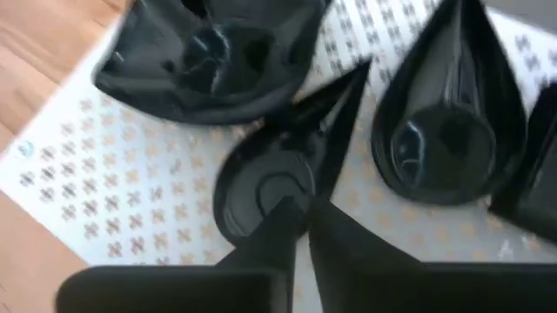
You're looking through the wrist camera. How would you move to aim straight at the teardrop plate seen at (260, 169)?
left 1.8 centimeters, then up 0.4 centimeters
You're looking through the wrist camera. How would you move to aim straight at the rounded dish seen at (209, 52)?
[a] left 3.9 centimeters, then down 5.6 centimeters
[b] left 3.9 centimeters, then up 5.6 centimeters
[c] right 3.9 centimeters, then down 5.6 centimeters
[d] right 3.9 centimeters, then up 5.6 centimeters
b
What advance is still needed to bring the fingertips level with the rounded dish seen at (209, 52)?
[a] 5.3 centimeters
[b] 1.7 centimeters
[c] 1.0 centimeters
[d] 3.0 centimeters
d
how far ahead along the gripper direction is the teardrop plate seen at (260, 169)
2.7 centimeters
